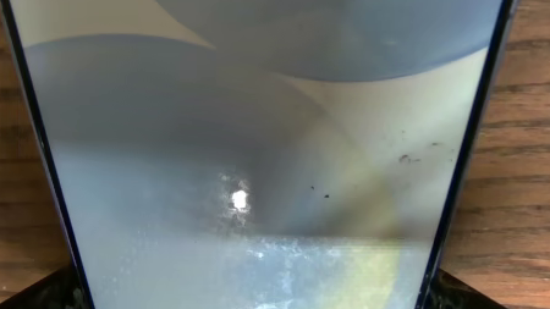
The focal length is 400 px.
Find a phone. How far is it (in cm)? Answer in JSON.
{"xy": [257, 60], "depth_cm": 6.0}
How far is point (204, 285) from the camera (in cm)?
8.2
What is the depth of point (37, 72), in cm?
6.1
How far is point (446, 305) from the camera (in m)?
0.081
